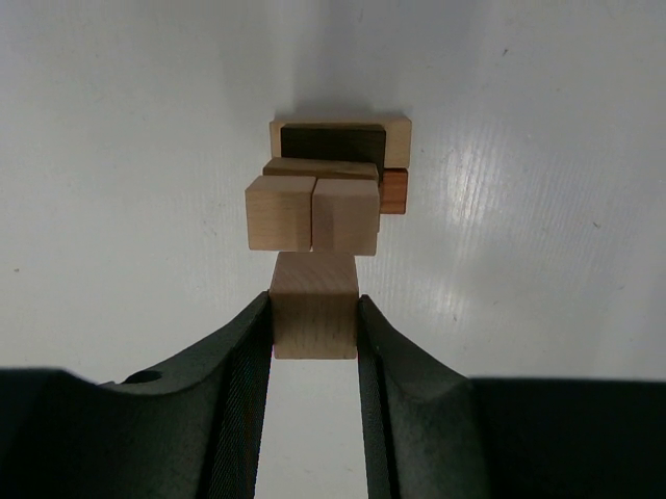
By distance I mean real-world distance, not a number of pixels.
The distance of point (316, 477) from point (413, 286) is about 23 cm.
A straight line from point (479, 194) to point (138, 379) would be 26 cm long.
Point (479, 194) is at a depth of 28 cm.
